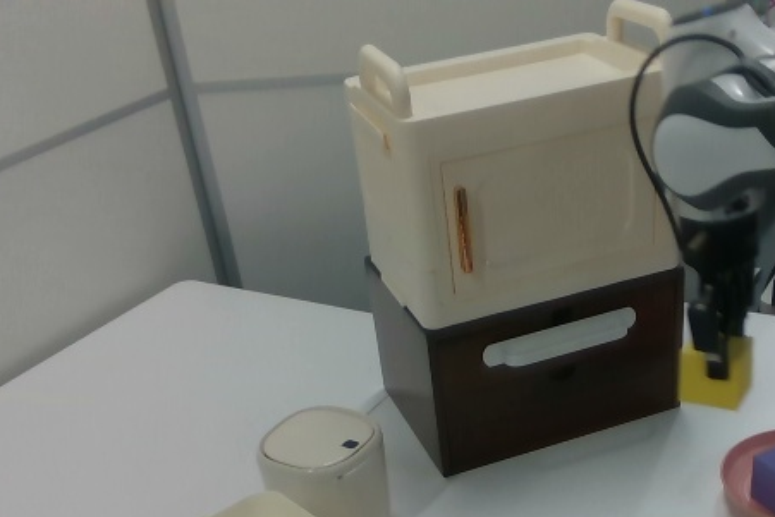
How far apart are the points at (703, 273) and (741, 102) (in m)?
0.238
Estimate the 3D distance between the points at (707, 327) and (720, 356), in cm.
5.3
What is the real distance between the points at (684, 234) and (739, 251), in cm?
5.6
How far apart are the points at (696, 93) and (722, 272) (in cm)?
23.1
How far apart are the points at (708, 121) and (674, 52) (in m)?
0.140
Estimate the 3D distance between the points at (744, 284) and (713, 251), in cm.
7.4
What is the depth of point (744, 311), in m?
1.098
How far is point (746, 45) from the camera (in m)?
0.889
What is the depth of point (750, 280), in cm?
110.2
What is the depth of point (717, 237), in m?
0.998
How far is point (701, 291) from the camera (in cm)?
103.1
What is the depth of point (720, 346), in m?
1.041
